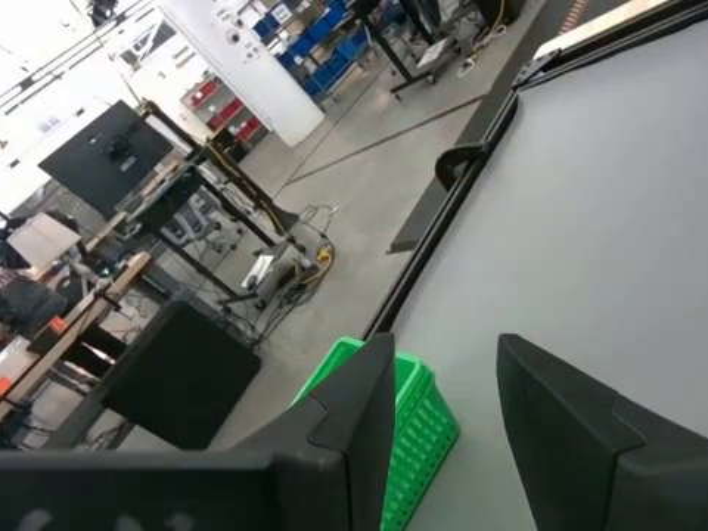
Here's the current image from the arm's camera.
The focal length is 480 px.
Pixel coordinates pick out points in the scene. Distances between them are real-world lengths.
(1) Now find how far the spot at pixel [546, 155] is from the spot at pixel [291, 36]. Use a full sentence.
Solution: The distance from the spot at pixel [291, 36] to the spot at pixel [546, 155] is 4.88 metres.
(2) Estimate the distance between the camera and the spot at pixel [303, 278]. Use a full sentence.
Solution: The range from the camera to the spot at pixel [303, 278] is 3.07 metres.
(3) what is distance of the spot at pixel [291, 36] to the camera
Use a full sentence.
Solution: The camera is separated from the spot at pixel [291, 36] by 4.81 metres.
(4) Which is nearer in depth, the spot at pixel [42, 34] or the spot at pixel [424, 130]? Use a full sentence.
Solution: Of the spot at pixel [42, 34] and the spot at pixel [424, 130], the lower depth value goes to the spot at pixel [424, 130].
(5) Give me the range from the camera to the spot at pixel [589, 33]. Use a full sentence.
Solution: Measured from the camera, the spot at pixel [589, 33] is 0.61 metres away.
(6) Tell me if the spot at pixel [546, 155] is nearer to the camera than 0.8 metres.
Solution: Yes.
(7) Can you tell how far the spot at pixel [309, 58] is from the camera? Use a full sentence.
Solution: The depth at the spot at pixel [309, 58] is 4.92 metres.
